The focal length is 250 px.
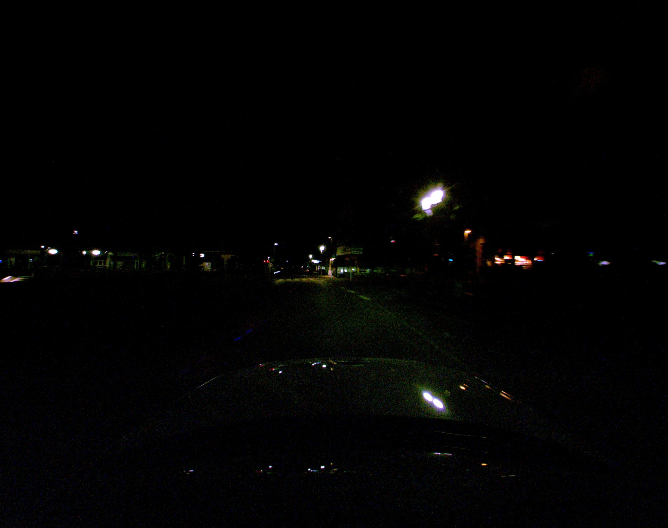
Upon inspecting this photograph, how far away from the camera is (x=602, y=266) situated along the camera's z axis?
31.9ft

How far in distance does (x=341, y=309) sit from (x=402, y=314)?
6.64 ft

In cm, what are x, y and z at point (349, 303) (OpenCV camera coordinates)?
(41, 156, 965)

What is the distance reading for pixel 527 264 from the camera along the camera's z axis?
37.5 m

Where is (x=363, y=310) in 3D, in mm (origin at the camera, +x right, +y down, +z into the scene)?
(791, 1535, 8084)

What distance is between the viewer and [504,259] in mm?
35507

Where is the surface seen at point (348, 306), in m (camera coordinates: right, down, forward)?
(0.34, 1.57, 9.08)

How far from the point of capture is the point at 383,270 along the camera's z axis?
1335 inches

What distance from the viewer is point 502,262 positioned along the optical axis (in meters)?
36.5

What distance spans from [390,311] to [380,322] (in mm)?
1625

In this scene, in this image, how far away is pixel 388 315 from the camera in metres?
7.17

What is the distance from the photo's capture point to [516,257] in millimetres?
35808

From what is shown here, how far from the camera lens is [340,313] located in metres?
7.65

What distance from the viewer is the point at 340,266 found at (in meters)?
39.0
